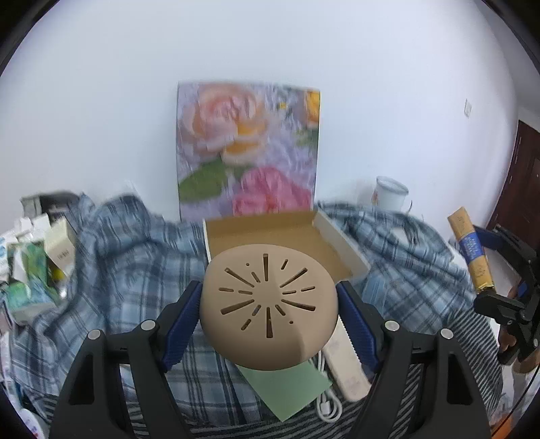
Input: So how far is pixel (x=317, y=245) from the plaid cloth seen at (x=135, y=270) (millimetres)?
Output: Close to 327 mm.
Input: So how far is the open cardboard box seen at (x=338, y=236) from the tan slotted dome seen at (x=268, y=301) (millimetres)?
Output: Close to 308 mm.
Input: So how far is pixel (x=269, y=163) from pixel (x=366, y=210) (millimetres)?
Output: Close to 273 mm.
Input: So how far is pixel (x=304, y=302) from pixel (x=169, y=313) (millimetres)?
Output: Close to 64 mm.
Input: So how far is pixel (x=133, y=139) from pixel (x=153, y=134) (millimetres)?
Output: Close to 46 mm.
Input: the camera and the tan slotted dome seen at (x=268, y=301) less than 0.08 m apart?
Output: No
